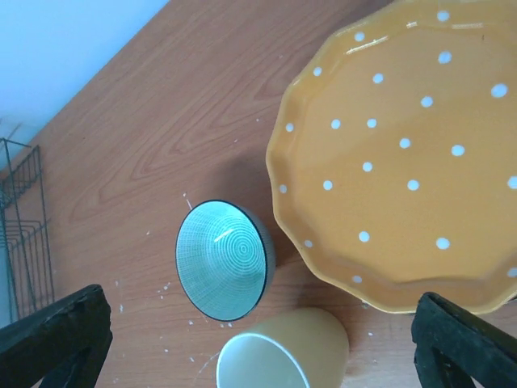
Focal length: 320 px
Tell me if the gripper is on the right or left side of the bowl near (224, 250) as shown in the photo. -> Right
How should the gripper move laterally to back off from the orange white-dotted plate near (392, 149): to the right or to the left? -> Left
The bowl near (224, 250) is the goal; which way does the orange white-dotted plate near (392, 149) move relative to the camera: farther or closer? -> Farther
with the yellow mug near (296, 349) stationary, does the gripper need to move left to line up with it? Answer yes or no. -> No
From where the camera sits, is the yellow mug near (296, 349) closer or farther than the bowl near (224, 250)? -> Closer
